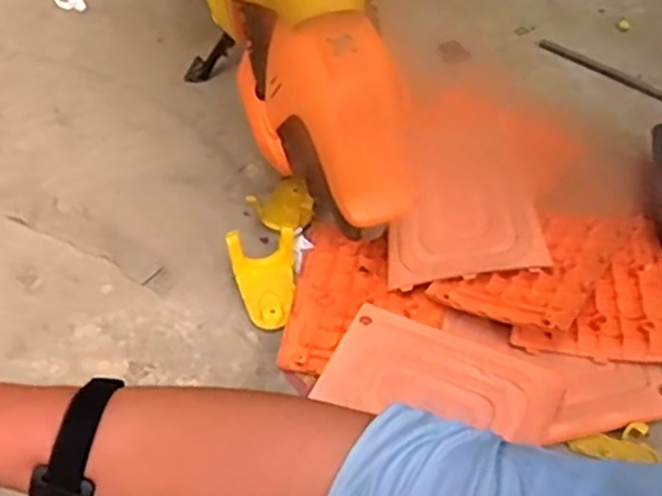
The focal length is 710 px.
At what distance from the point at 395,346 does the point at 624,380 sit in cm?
38.6

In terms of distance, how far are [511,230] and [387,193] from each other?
24.3cm

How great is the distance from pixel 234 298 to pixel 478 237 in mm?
454

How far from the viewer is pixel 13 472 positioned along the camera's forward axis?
0.408 metres

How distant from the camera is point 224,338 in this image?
4.054 ft

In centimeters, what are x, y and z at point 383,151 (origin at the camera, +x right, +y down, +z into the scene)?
(9.3, -16.9, 124.1)

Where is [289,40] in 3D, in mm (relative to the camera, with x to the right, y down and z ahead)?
(-67, -340, 1154)

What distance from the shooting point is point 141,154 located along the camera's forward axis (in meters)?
1.571

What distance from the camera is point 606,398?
1.123m

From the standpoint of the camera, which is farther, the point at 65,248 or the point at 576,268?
the point at 65,248

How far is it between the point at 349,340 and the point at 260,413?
2.466 ft

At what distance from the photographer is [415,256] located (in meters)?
1.273

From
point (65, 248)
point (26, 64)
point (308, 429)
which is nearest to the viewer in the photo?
point (308, 429)

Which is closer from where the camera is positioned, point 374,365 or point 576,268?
point 374,365

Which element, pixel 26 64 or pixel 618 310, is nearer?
pixel 618 310

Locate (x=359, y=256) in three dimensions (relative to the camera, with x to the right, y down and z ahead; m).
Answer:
(0.056, 0.016, 1.368)

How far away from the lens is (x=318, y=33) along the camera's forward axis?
1.083 m

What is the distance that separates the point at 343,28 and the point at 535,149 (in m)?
0.627

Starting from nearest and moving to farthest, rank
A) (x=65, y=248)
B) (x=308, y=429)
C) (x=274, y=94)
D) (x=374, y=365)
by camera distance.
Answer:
(x=308, y=429), (x=374, y=365), (x=274, y=94), (x=65, y=248)

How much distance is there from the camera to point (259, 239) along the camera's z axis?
141.9 cm

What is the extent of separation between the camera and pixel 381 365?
111.0 cm

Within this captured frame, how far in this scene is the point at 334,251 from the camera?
54.45 inches

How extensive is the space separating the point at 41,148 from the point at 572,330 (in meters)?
1.171
